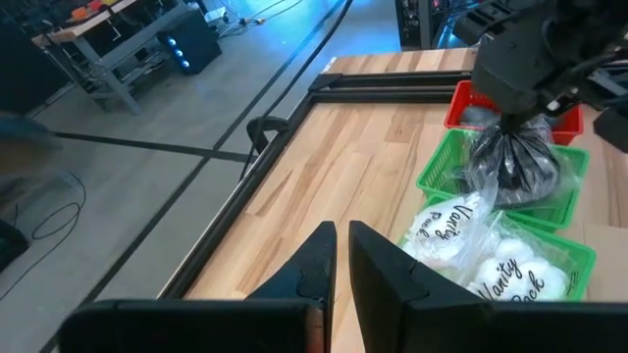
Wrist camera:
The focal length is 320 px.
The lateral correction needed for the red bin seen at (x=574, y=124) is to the right.
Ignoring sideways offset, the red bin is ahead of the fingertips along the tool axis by 11.0 inches.
